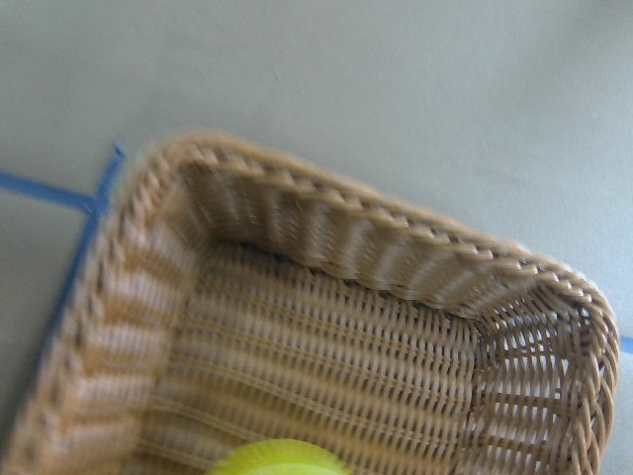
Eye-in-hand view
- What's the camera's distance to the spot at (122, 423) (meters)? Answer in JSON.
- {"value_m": 0.226}
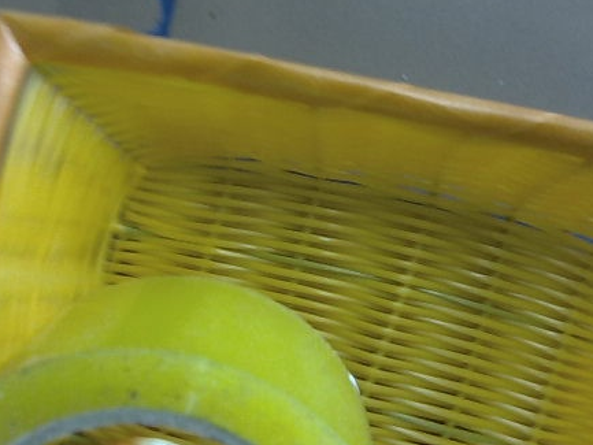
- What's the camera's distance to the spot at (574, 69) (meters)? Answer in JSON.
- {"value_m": 0.299}
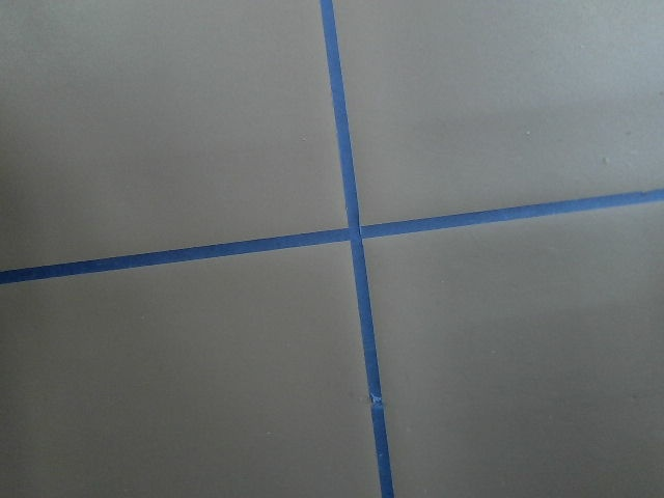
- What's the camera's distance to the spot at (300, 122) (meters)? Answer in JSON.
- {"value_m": 0.385}
